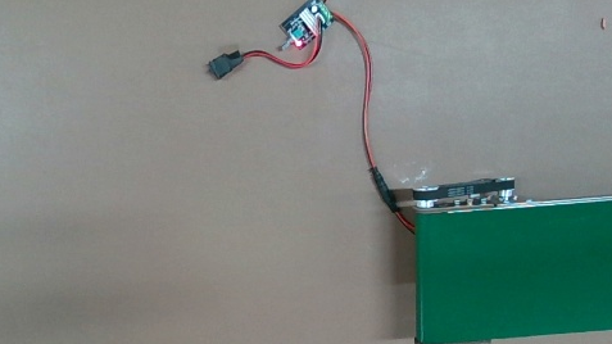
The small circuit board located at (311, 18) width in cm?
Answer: 3.6cm
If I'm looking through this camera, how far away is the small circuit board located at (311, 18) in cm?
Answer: 54.2cm
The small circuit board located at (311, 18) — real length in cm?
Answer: 5.8cm
